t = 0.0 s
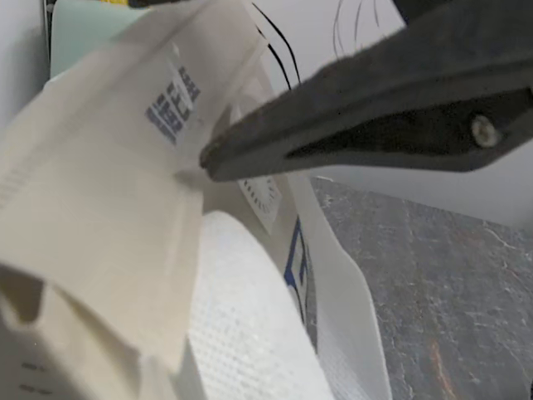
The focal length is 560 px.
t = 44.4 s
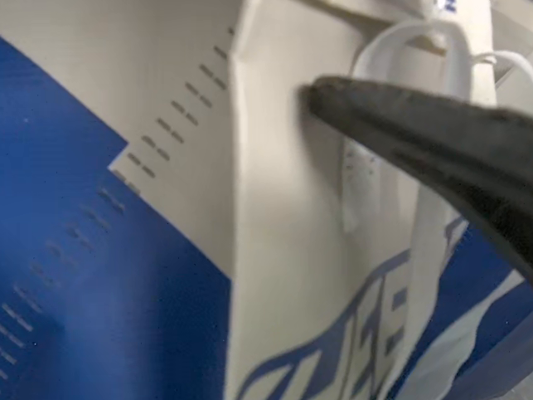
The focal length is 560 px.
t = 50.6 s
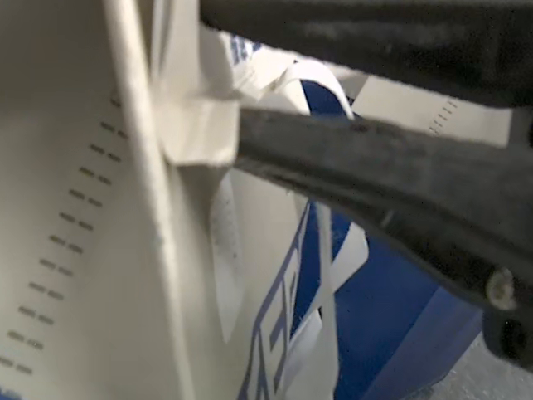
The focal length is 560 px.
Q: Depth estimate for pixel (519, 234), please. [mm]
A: Roughly 72 mm from the viewpoint.
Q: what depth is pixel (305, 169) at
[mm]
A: 78 mm from the camera.
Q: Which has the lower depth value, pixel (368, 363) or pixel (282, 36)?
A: Pixel (282, 36), it seems.
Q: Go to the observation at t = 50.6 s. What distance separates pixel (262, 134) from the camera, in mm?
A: About 79 mm.
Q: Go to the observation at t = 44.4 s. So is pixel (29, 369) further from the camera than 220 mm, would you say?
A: nope
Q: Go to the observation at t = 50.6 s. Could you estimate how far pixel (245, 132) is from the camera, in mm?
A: Estimated at 79 mm.
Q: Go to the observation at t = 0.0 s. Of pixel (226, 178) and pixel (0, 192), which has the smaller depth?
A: Looks like pixel (0, 192).
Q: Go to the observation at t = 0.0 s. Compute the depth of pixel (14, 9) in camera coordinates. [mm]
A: Depth: 708 mm.
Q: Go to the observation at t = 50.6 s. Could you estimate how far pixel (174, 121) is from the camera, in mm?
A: 80 mm, roughly.
